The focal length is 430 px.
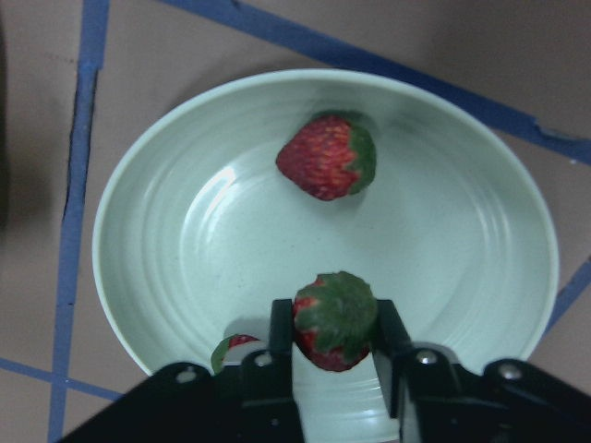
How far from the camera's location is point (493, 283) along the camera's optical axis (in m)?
0.196

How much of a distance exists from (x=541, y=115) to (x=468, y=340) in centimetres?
10.9

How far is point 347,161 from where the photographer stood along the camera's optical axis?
6.30 inches

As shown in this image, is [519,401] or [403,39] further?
[403,39]

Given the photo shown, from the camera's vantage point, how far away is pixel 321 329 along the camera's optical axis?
0.130m

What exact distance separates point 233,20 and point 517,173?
121 millimetres

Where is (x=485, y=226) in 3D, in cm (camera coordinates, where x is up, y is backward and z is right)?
(-0.3, -18.3, 7.7)

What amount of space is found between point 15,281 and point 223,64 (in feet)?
0.551

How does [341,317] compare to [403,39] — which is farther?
[403,39]

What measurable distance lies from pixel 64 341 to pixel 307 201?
0.567ft

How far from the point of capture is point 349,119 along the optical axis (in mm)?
163

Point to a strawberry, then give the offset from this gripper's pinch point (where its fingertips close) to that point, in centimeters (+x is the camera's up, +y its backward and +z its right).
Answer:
(335,321), offset (0.8, 2.9, -0.2)

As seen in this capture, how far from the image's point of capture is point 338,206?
7.46 inches

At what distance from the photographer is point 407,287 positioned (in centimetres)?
20.8

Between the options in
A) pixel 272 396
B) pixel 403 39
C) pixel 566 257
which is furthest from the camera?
pixel 566 257

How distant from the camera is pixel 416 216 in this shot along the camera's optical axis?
18.9 centimetres

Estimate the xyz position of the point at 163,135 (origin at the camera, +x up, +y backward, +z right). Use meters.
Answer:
(0.032, -0.161, -0.052)

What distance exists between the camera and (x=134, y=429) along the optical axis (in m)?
0.086
